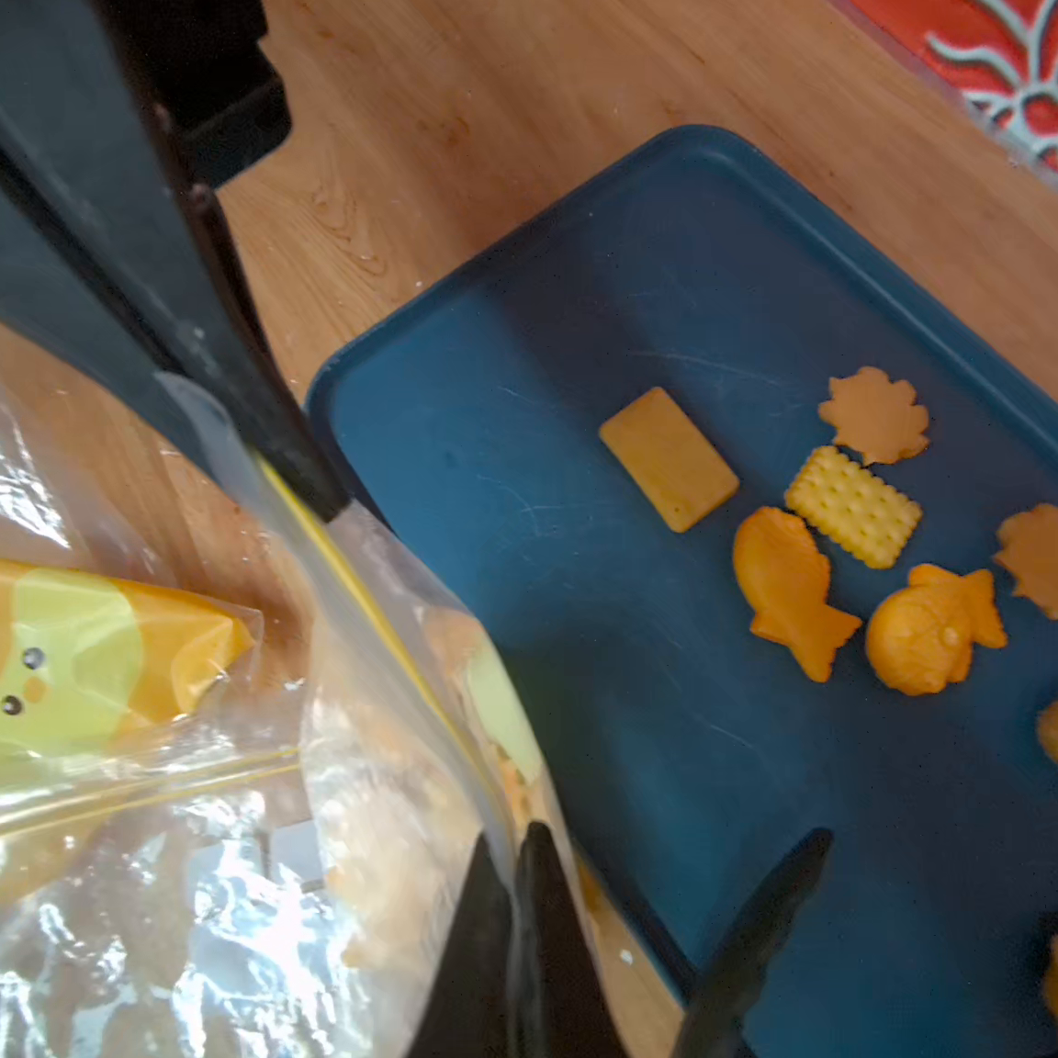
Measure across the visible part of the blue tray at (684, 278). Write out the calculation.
True span ~ 27.2 cm
Edge pixels: (607, 886), (1042, 395)
Apparent span = sqrt((1042 - 607)**2 + (886 - 395)**2) = 656 px
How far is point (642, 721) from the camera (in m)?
0.24
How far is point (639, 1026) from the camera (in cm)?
21.4
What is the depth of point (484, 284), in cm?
31.0
